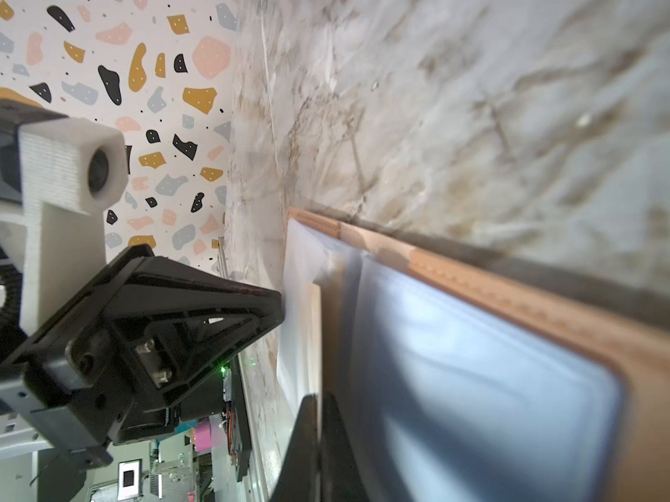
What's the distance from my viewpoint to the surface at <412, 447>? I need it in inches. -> 3.1 inches.
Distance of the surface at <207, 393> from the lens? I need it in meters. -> 0.340 meters.
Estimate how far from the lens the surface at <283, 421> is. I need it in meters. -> 0.195 meters.
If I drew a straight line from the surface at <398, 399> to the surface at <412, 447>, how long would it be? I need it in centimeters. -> 1.1 centimeters.
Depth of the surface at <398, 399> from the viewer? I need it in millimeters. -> 84 millimeters.
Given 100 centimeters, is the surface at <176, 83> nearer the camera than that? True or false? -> True.
